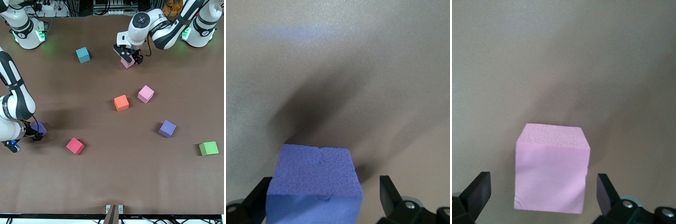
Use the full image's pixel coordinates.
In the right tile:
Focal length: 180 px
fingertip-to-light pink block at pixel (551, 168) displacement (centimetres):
1 right; 2 up; 2 back
